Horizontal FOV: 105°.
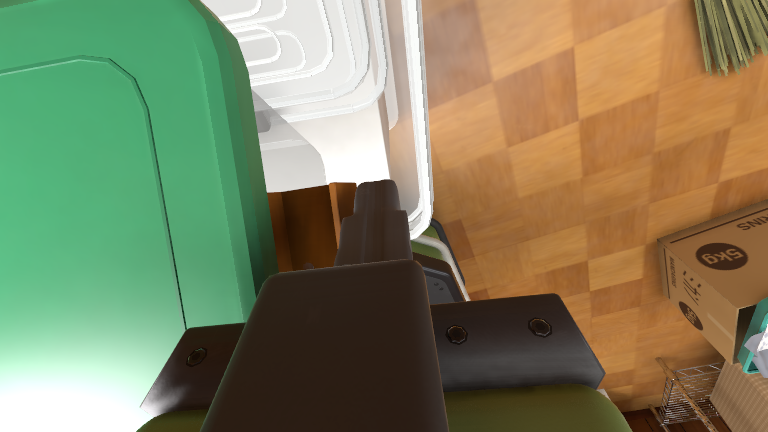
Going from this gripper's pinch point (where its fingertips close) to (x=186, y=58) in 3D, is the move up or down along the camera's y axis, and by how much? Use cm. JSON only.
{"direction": "up", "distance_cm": 5.6}

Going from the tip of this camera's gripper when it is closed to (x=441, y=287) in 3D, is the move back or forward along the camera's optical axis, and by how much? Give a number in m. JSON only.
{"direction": "forward", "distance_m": 0.371}

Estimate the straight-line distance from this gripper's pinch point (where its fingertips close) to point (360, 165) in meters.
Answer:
0.225

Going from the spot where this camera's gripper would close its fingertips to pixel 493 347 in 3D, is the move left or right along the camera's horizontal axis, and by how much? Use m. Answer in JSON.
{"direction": "right", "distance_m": 0.025}

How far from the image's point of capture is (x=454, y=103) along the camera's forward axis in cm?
58.1

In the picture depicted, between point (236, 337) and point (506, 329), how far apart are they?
64 millimetres

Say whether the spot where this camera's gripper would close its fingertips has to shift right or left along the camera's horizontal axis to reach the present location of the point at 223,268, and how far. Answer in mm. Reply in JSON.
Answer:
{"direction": "left", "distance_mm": 65}

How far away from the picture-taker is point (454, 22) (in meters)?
0.504

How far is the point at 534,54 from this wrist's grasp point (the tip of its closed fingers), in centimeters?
54.1

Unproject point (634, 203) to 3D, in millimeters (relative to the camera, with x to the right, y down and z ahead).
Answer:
(604, -30, 718)

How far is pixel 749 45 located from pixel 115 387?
90.5 cm

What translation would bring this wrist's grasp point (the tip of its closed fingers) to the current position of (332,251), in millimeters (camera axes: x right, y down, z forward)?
(-26, 26, 3)

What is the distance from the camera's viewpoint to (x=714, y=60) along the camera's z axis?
0.533 meters

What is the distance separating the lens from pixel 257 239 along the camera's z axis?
13.0 centimetres

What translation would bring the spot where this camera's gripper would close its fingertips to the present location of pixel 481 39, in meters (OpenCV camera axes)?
(0.172, -0.300, 0.360)

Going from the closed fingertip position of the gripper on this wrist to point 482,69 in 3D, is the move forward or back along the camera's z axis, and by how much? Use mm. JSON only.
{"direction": "forward", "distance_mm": 388}

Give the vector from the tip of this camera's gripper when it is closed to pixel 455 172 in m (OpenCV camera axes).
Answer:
(0.163, -0.091, 0.511)

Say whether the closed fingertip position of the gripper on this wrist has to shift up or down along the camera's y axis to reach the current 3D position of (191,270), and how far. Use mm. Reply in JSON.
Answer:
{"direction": "down", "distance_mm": 30}

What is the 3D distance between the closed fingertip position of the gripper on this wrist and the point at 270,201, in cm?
5.9

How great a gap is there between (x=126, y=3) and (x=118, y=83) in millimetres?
32
